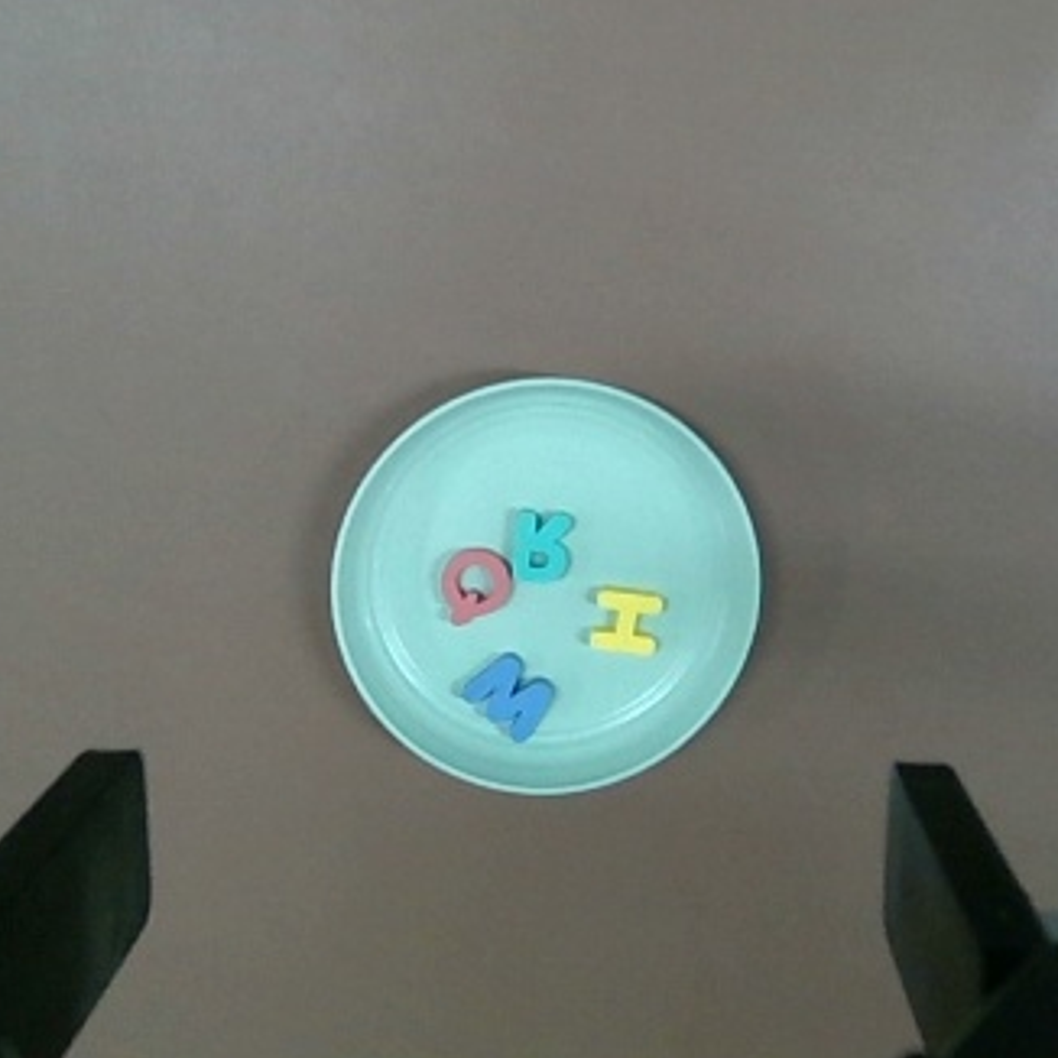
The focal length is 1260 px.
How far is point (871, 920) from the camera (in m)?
0.649
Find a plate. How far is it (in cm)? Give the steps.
Position in the image: (543, 569)
Edges: (332, 587), (757, 587)
Size in the image = 757 - 332 = 425 px
True size: about 20.0 cm
Distance = focal length * true size / size in the image = 1260 * 20.0 / 425 = 59.3 cm
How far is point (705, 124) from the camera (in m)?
0.599
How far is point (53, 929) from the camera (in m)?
0.124
